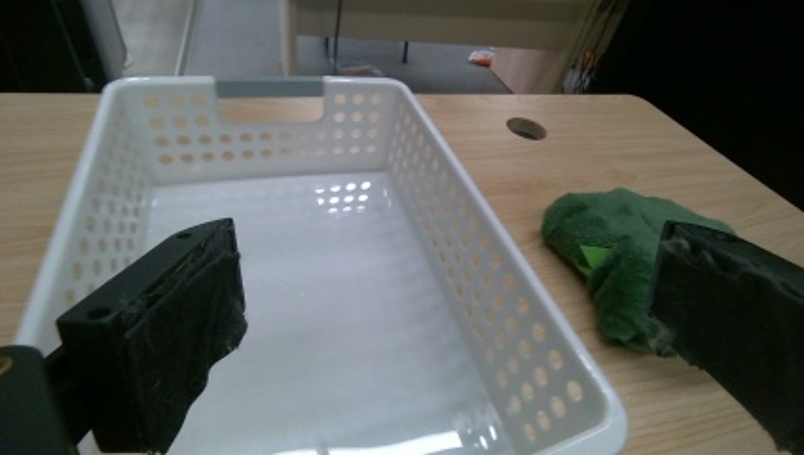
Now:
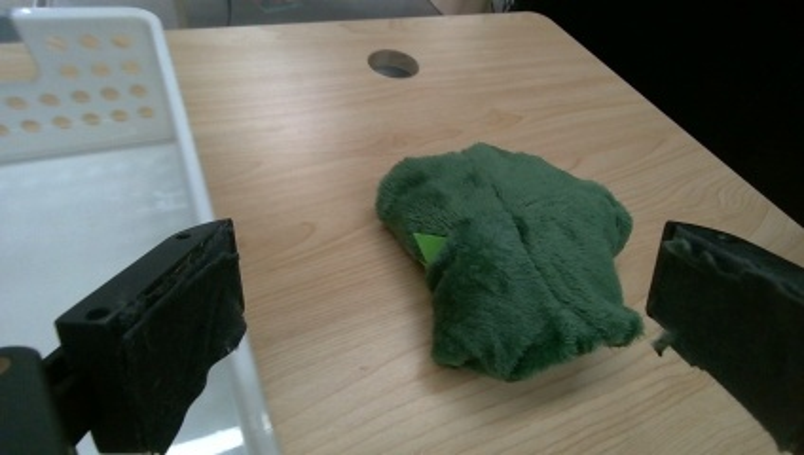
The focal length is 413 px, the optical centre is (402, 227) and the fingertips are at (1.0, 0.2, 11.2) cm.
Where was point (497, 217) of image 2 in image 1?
[649, 236]
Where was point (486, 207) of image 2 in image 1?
[639, 229]
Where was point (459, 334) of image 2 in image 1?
[630, 314]
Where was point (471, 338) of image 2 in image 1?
[640, 317]
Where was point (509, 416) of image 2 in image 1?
[664, 388]
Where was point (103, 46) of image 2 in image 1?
[365, 102]
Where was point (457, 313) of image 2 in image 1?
[626, 300]
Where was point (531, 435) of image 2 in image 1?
[685, 404]
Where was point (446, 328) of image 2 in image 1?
[617, 311]
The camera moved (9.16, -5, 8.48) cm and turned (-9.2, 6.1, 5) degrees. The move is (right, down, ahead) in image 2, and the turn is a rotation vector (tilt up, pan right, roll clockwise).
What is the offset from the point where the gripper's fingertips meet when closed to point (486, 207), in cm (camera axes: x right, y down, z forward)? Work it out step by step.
Match in image 1: (639, 229)
Lens distortion: small
With the camera's turn undone = (639, 229) rotated by (9.2, -6.1, -5) degrees = (583, 146)
Disparity in x = 583 - 486 = 97 px
Pixels from centre = 583 - 402 = 181 px
Depth = (focal length · move right - pixels from centre · move ahead) / disparity = (413 · 9.16 - 181 · 8.48) / 97 = (3783.08 - 1534.88) / 97 = 2248.2 / 97 = 23.2 cm
Right of the camera = (x - centre x) · depth / focal length = (486 - 402) · 23.2 / 413 = 4.7 cm
Down from the camera = (y - centre y) · depth / focal length = (207 - 227) · 23.2 / 413 = -1.1 cm
Offset = (right, down, depth) - fingertips = (4.7, -1.1, 23.2) - (1.0, 0.2, 11.2) = (3.7, -1.3, 12.0) cm
Between the fingers? no
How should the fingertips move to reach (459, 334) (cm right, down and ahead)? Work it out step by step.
Match in image 1: (630, 314)
Lens distortion: small
With the camera's turn undone = (630, 314) rotated by (9.2, -6.1, -5) degrees = (576, 227)
Disparity in x = 576 - 459 = 117 px
Pixels from centre = 576 - 402 = 174 px
Depth = (focal length · move right - pixels from centre · move ahead) / disparity = (413 · 9.16 - 174 · 8.48) / 117 = (3783.08 - 1475.52) / 117 = 2307.56 / 117 = 19.7 cm
Right of the camera = (x - centre x) · depth / focal length = (459 - 402) · 19.7 / 413 = 2.7 cm
Down from the camera = (y - centre y) · depth / focal length = (334 - 227) · 19.7 / 413 = 5.1 cm
Offset = (right, down, depth) - fingertips = (2.7, 5.1, 19.7) - (1.0, 0.2, 11.2) = (1.7, 4.9, 8.5) cm
Between the fingers? no
